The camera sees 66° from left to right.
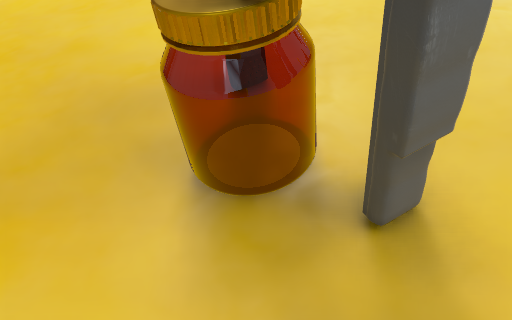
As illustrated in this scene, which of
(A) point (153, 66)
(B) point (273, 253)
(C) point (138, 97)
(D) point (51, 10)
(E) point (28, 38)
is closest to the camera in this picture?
(B) point (273, 253)

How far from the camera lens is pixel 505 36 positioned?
267 mm

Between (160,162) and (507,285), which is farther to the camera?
(160,162)

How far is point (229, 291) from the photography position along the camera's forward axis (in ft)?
0.507

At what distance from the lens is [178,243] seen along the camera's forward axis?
0.571 feet

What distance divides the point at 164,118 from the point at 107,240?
0.091 meters

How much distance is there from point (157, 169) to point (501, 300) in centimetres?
16.4

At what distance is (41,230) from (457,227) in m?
0.190

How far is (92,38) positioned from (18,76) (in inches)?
2.75

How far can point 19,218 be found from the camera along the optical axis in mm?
197

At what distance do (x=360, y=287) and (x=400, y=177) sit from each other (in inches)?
1.75

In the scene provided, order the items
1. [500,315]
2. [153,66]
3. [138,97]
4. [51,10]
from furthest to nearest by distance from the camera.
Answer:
[51,10] → [153,66] → [138,97] → [500,315]

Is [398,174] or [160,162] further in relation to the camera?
[160,162]

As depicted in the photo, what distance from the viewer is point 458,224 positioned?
16.4 centimetres

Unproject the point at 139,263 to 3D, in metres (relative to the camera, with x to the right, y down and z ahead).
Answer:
(-0.050, 0.045, 0.169)

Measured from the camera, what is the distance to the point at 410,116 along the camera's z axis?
0.118 m

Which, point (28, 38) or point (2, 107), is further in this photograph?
point (28, 38)

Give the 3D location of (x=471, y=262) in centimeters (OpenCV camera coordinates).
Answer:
(8.3, 4.0, 15.1)

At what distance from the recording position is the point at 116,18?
0.372m

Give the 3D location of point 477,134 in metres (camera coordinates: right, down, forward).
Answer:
(0.114, -0.013, 0.202)

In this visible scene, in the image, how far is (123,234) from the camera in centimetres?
18.1

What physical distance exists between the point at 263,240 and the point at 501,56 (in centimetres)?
20.1

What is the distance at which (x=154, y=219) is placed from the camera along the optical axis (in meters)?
0.186
